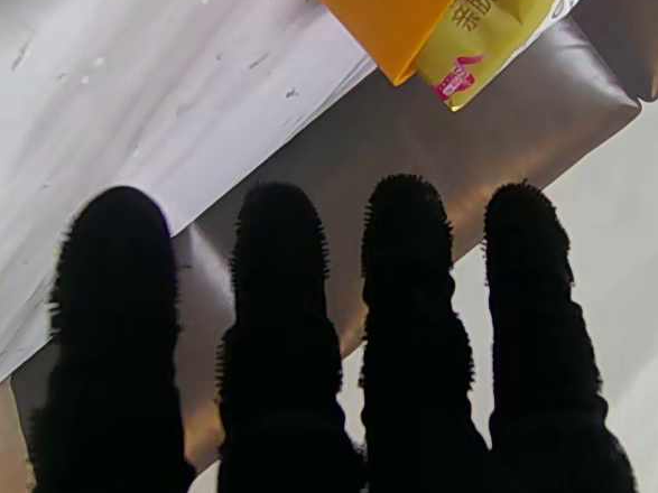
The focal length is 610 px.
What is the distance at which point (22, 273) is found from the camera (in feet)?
1.209

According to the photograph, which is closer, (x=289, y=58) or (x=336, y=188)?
(x=289, y=58)

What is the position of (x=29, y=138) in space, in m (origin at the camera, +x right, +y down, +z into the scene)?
(-0.114, -0.043, 0.251)

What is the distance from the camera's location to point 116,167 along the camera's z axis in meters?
0.332

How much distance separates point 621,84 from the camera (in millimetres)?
545

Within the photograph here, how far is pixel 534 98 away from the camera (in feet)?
1.802

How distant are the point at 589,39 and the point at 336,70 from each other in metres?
0.265

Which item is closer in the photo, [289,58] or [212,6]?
[212,6]

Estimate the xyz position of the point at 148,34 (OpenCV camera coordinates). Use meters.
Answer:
(-0.068, -0.082, 0.243)

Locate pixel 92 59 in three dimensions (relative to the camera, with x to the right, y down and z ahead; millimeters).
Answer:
(-86, -69, 234)

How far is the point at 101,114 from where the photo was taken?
27.4 cm

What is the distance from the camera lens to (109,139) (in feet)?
0.977

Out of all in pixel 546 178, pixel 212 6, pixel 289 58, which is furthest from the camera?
pixel 546 178

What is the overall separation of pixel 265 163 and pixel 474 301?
227 millimetres

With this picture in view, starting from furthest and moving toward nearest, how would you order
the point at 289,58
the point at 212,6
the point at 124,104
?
1. the point at 289,58
2. the point at 124,104
3. the point at 212,6

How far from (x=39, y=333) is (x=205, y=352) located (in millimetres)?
129

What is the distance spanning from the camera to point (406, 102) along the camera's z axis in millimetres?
555

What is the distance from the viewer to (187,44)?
272mm

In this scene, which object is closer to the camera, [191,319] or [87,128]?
[87,128]

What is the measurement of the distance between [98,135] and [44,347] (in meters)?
0.341

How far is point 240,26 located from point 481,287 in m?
0.342

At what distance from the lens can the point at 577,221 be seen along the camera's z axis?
54.5 cm

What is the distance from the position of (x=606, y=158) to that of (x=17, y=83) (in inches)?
19.41
